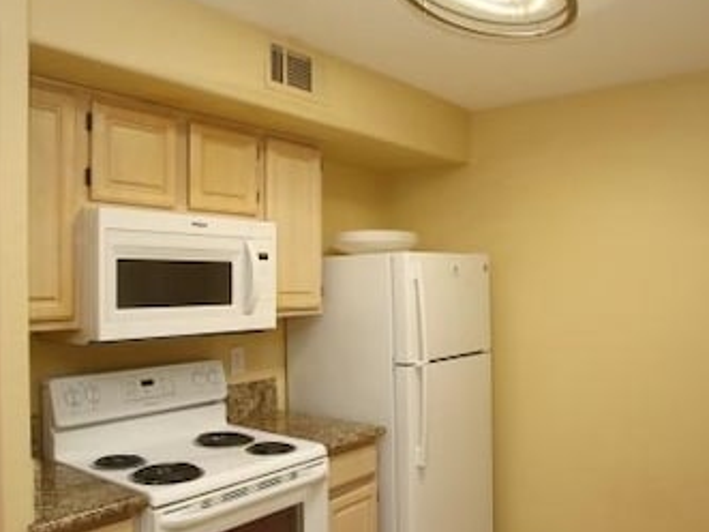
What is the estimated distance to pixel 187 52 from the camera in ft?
7.26

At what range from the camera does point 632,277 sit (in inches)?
120

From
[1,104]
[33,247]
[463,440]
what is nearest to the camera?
[1,104]

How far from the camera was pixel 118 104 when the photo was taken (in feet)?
7.66

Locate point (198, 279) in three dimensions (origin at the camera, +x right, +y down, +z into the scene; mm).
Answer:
(-557, 53, 2415)

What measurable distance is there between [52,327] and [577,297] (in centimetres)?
231

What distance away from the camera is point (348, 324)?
3043mm

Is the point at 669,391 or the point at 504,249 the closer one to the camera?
the point at 669,391

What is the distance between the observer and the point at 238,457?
2308mm

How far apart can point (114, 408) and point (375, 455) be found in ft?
3.57

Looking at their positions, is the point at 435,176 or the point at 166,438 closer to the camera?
the point at 166,438

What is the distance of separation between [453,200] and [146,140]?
1.80 metres

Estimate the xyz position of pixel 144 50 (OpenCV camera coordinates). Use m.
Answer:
(-0.64, -0.66, 2.10)

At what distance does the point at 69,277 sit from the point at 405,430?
1473mm

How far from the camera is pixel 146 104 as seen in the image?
2.41 meters

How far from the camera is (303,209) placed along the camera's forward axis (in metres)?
2.98

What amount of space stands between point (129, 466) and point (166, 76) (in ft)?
4.19

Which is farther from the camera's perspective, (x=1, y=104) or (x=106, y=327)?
(x=106, y=327)

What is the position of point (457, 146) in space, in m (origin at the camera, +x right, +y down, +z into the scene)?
(0.54, -0.61, 3.49)

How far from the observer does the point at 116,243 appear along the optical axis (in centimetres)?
215

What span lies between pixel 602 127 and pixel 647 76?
0.97 feet

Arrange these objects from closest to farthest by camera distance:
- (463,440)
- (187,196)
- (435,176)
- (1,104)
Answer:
1. (1,104)
2. (187,196)
3. (463,440)
4. (435,176)

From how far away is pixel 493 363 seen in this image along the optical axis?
3.49 meters
